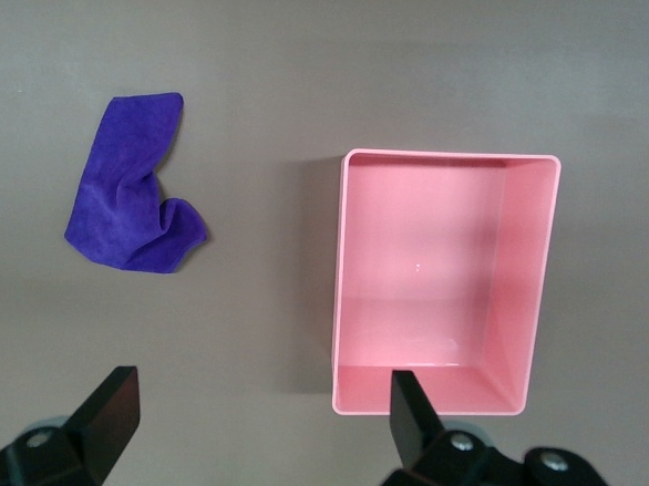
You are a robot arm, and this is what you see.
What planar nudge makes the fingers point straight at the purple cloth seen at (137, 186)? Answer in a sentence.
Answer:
Depth aside, aligning with the purple cloth needs a move of 0.191 m to the left and 0.060 m up.
